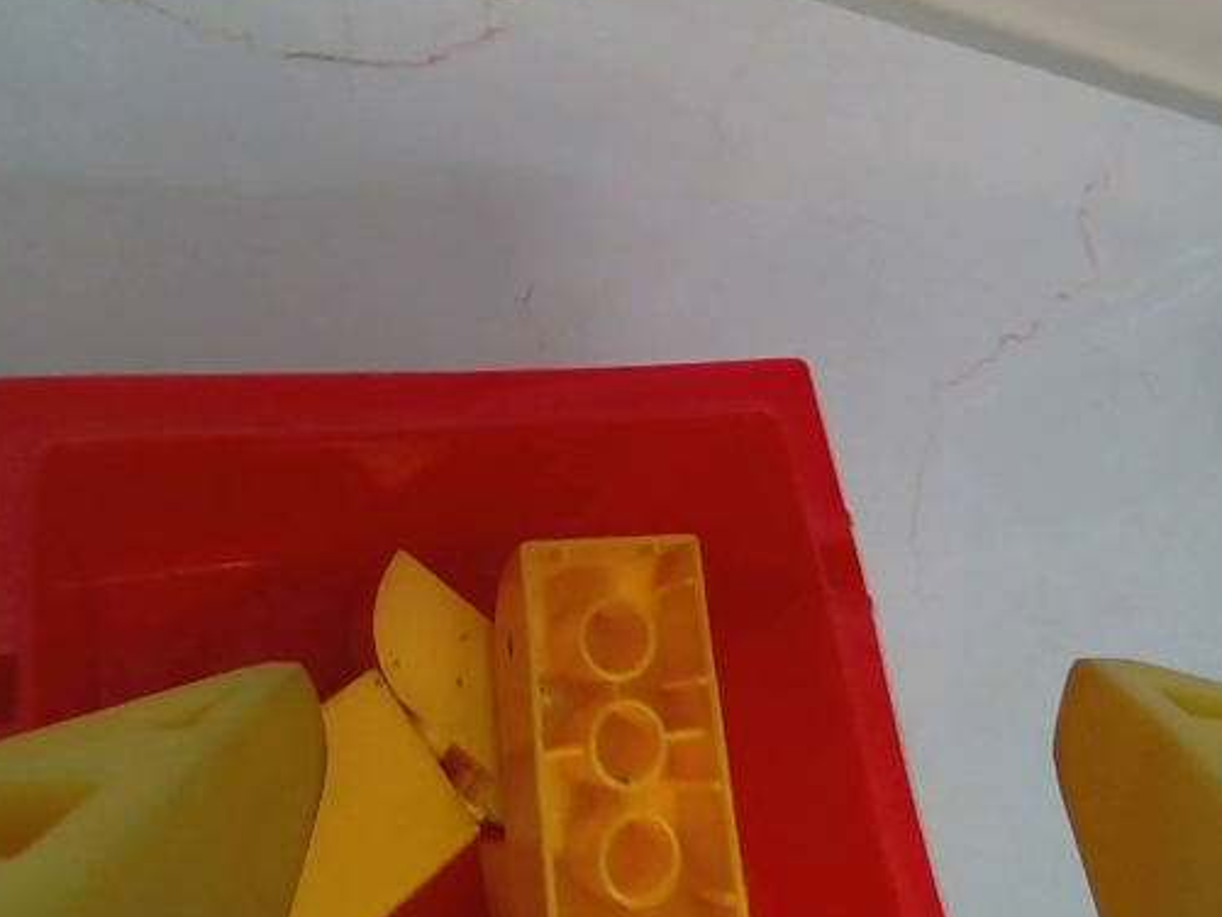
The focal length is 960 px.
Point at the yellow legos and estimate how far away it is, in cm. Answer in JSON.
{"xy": [625, 745], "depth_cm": 15.3}
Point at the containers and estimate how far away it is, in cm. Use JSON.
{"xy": [403, 396], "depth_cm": 13.1}
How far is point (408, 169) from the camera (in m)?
0.231
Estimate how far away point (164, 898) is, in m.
0.068
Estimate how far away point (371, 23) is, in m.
0.241
